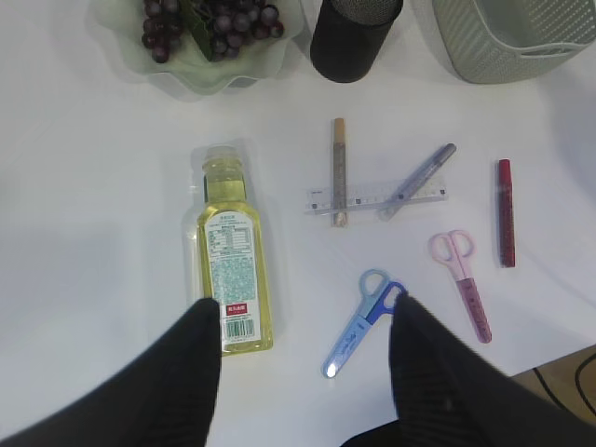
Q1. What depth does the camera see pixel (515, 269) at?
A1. about 51.7 cm

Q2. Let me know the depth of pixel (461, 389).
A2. about 7.7 cm

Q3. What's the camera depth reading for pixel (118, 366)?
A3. about 43.0 cm

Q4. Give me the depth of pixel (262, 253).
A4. about 43.4 cm

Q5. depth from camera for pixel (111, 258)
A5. about 45.6 cm

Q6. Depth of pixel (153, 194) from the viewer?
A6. about 48.2 cm

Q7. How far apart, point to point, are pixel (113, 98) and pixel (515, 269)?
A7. about 48.5 cm

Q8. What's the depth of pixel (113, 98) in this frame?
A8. about 50.6 cm

